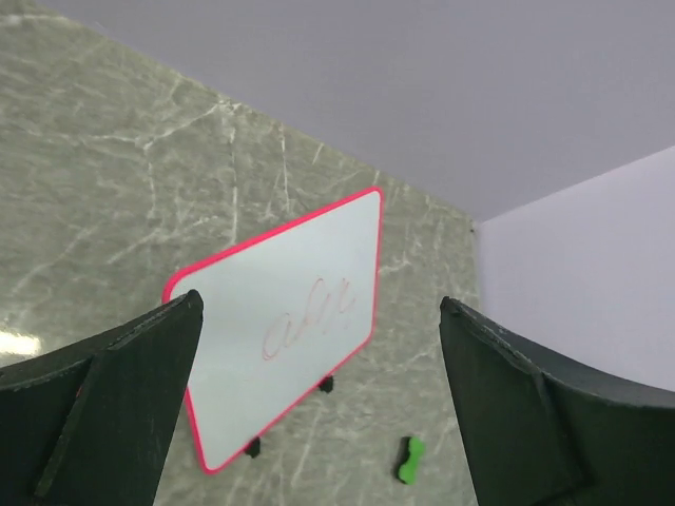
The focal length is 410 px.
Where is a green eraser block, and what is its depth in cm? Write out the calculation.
Pixel: (413, 448)
Opposite edges: (404, 483), (415, 437)
Size in pixels = sqrt((415 - 404)**2 + (483 - 437)**2) = 47 px
Real size ~ 7.6 cm
Distance from the camera = focal length * real size / size in pixels = 410 * 7.6 / 47 = 66.3 cm
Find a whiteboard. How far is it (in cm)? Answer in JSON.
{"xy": [289, 295], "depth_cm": 50.4}
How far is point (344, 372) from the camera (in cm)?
68.9
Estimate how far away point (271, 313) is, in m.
0.487
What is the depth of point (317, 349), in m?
0.594
